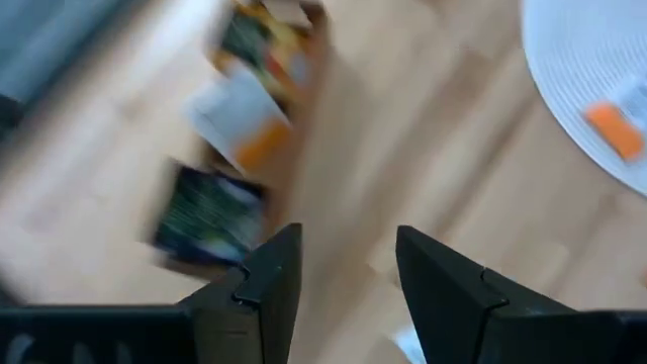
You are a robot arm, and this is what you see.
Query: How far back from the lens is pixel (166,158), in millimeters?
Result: I'd estimate 322 mm.
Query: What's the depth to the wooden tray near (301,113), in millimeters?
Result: Roughly 315 mm.
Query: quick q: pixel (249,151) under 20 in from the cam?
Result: Yes
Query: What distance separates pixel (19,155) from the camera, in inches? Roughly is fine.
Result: Pixel (19,155) sits about 13 in away.
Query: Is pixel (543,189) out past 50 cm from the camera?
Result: No
